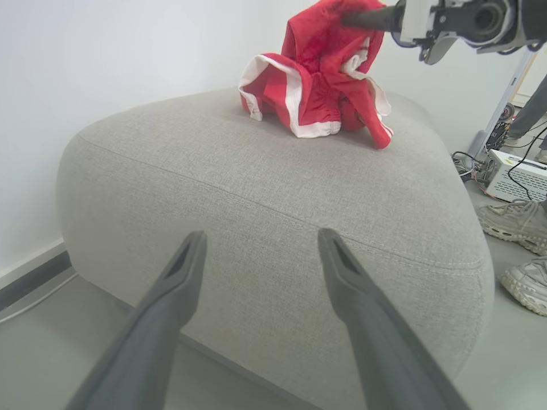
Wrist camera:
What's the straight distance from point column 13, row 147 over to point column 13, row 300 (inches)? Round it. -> 11 in
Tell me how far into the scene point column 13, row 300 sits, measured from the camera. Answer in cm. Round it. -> 47 cm
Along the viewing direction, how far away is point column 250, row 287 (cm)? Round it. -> 28 cm
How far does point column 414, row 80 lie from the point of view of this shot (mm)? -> 1328 mm
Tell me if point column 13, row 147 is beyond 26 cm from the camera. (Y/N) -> Y
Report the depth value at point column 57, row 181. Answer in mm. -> 351 mm
